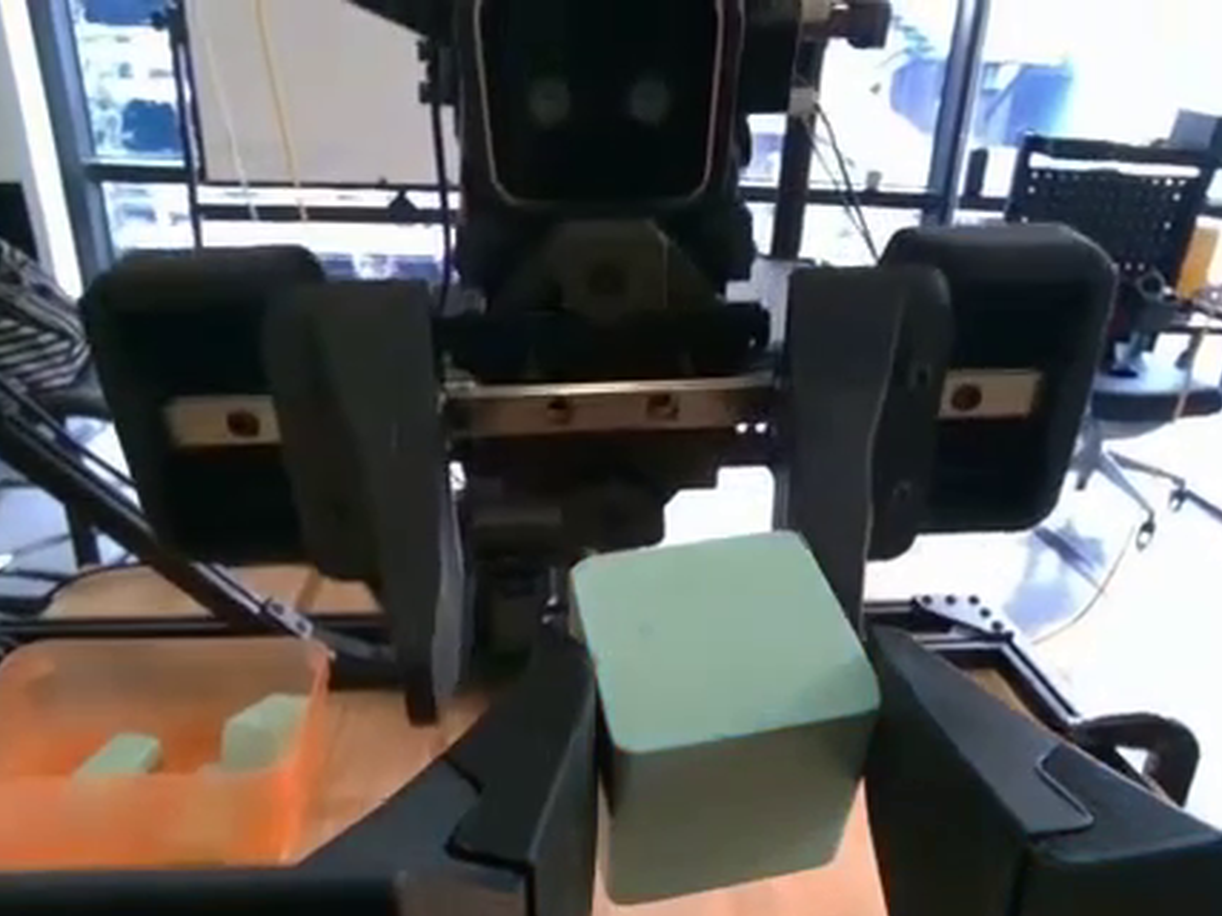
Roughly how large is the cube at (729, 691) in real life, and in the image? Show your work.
True size ≈ 4.0 cm
Opposite edges: (709, 539), (755, 879)
Apparent size = √((755 - 709)² + (879 - 539)²) = 343 px
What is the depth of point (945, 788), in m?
0.075
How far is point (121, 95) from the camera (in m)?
3.105
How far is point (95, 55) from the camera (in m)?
3.042
